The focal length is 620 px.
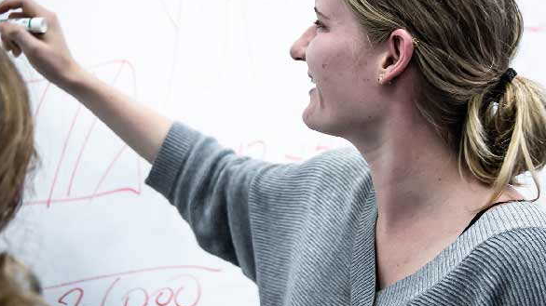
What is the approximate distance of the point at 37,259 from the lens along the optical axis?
29.1 inches

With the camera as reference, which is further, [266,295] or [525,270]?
[266,295]

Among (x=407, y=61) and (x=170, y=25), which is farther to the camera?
(x=170, y=25)

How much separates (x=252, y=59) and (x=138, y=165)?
0.68ft

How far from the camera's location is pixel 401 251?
0.68 meters

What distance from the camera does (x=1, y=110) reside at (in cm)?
43

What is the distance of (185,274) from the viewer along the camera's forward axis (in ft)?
2.68

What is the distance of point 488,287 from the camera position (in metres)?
0.57

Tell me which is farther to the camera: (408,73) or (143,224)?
(143,224)

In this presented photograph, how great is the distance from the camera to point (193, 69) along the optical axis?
2.65 ft

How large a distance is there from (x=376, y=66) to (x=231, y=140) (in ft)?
0.88

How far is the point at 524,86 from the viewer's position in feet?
2.19

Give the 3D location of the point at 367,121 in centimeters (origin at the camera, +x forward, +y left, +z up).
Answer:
(67, -10, 3)

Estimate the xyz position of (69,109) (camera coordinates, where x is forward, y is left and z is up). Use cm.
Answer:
(74, 24, 5)

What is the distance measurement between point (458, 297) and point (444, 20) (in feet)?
0.89

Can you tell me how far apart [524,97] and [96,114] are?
47 centimetres

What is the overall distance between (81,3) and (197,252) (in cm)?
34

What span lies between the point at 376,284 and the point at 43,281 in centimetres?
39

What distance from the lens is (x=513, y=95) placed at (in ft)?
2.16

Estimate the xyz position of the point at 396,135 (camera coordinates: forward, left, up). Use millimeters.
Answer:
(672, -134, 19)

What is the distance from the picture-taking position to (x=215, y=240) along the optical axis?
2.53 ft
